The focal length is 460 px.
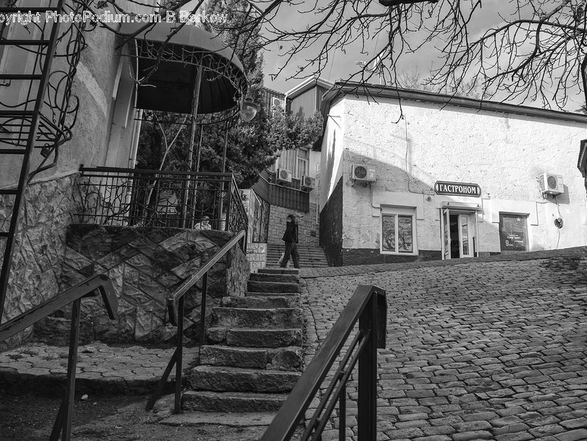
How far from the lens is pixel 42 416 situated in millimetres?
4043

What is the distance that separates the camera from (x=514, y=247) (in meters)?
15.7

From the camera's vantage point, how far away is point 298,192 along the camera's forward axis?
2203 centimetres

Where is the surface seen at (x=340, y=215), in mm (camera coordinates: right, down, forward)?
(1572, -171, 15535)

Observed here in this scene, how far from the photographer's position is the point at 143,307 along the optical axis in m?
6.20

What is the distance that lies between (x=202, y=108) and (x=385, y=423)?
25.6 feet

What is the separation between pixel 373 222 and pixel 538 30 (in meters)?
11.0

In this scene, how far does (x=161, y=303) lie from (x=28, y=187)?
2.15 m

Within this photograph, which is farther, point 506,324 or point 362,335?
point 506,324

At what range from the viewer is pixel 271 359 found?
15.7 ft

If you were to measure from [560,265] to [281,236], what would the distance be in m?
12.8

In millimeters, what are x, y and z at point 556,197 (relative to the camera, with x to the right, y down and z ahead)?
(9253, -811, 16118)

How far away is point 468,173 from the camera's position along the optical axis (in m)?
15.8

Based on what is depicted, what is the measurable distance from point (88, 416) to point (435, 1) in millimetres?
4654

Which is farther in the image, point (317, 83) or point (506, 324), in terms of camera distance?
point (317, 83)

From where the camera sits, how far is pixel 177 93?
374 inches

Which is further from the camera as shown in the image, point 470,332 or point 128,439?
point 470,332

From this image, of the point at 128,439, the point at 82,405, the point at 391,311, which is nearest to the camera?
the point at 128,439

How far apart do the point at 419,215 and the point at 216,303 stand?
10.6 m

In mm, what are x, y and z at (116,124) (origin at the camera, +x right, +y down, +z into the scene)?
(-3145, -1703, 8313)

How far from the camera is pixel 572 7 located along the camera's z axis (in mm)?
4386

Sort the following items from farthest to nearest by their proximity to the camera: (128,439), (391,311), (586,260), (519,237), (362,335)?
(519,237) > (586,260) > (391,311) > (128,439) > (362,335)

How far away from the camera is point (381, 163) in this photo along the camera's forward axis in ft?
50.8
